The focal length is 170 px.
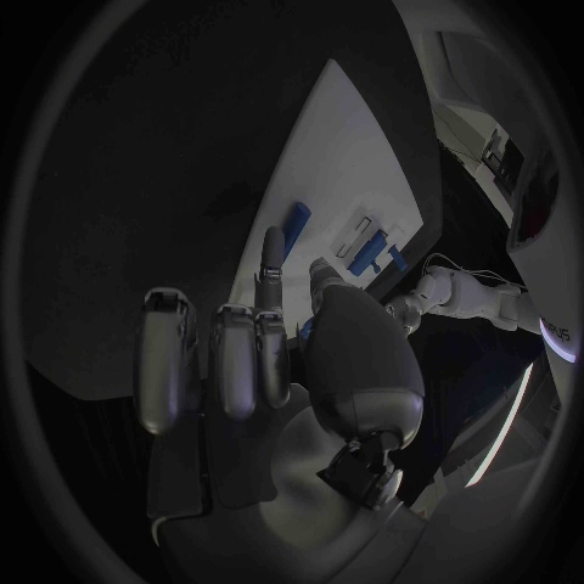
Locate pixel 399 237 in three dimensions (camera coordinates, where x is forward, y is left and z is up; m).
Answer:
(0.283, -0.228, 0.088)

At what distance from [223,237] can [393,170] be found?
202mm

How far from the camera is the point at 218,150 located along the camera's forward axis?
0.09 meters

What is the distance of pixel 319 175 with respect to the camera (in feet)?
0.42

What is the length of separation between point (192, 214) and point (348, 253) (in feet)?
0.63

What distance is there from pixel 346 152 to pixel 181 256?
162 mm

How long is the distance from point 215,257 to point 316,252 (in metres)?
0.12

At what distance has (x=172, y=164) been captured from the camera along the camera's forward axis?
0.250 feet

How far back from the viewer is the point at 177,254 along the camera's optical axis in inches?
4.86

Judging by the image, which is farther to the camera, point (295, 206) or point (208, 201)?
point (295, 206)

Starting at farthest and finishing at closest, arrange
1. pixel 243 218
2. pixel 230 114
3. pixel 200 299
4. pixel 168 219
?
pixel 200 299, pixel 243 218, pixel 168 219, pixel 230 114

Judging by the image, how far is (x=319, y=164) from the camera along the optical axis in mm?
119

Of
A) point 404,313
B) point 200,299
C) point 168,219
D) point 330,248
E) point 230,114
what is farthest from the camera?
point 404,313

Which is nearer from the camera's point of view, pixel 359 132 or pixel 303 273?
pixel 359 132

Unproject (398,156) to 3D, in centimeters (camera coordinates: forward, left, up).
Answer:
(14.1, -13.0, 12.7)

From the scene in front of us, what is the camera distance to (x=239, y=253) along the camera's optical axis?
0.16 meters

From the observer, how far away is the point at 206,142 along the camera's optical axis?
7.8cm

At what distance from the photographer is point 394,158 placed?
0.14m

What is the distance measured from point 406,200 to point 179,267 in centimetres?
32.0

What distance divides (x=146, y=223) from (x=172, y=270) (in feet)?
0.15

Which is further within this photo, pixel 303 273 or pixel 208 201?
pixel 303 273

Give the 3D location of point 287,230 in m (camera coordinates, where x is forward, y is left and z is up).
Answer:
(0.145, 0.000, 0.044)

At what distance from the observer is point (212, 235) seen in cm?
12.8
